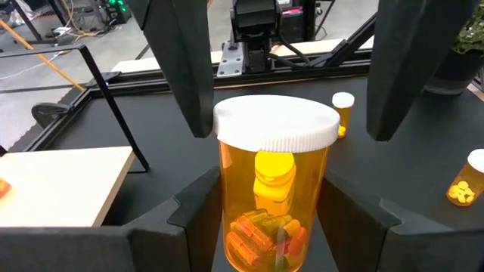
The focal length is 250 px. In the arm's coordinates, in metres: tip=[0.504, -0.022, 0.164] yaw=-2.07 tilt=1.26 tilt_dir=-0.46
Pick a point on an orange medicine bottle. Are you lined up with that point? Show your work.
Orange medicine bottle: at (273, 188)
Going straight down, the gripper lands at: (266, 181)
Gap right in the image ≈ 0.002 m
Gap up in the image ≈ -0.022 m
Image right, in the arm's axes = (cos(yaw), sin(yaw)) = (cos(-2.07), sin(-2.07)) = (-0.479, -0.878)
Image up, in the arm's axes = (-sin(yaw), cos(yaw)) = (0.878, -0.479)
Move = gap right × image right + gap up × image up = 0.002 × (-0.479, -0.878) + (-0.022) × (0.878, -0.479) = (-0.020, 0.009) m
New position = tip + move = (0.504, -0.022) + (-0.020, 0.009) = (0.484, -0.013) m
Distance to move = √((-0.020)² + 0.009²) = 0.022 m
Lined up (within 0.02 m)? 0.022 ≥ 0.02, so no
